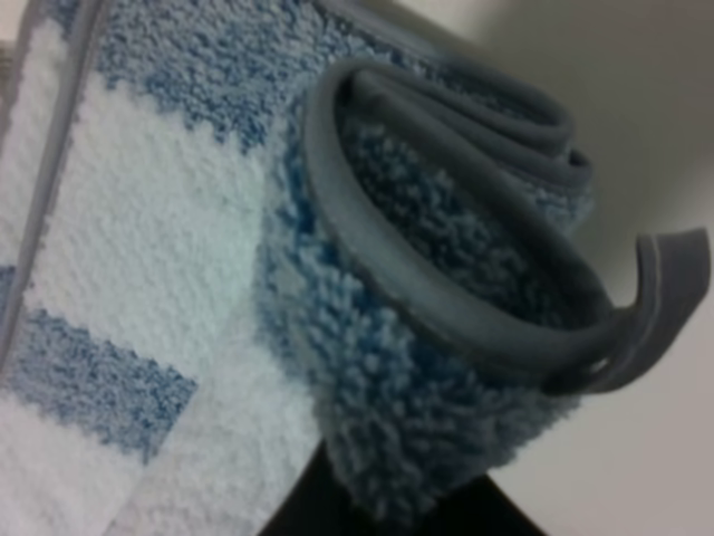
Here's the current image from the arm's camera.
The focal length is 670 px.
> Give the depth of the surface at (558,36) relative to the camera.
Its depth is about 7.5 in.
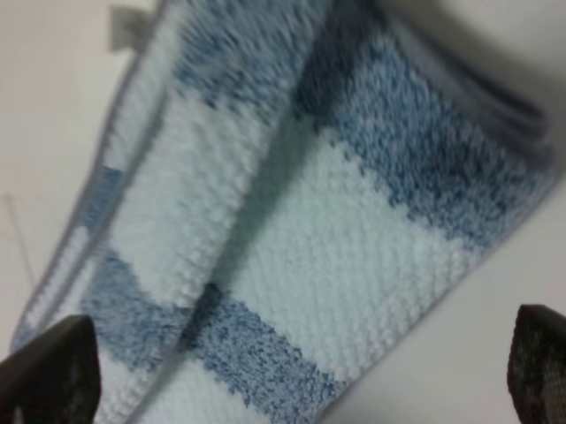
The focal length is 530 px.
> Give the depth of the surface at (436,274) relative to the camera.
Its depth is about 8.4 in.
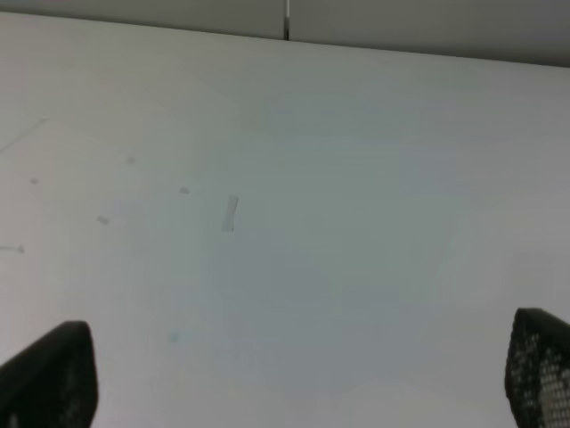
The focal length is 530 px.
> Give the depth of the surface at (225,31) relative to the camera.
Its depth is about 27.6 in.
